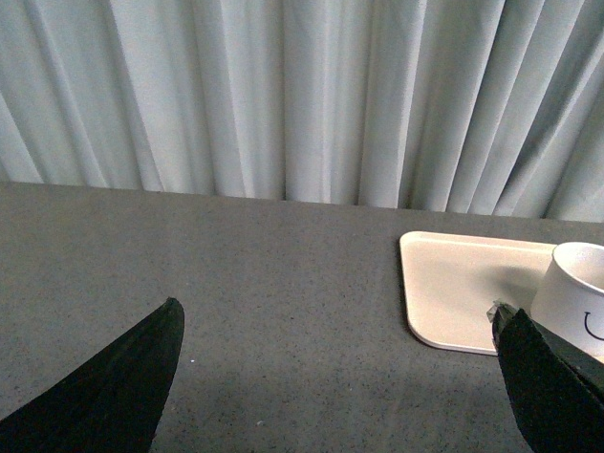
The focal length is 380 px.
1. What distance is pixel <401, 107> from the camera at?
584 mm
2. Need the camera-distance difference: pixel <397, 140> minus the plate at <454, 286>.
121 mm
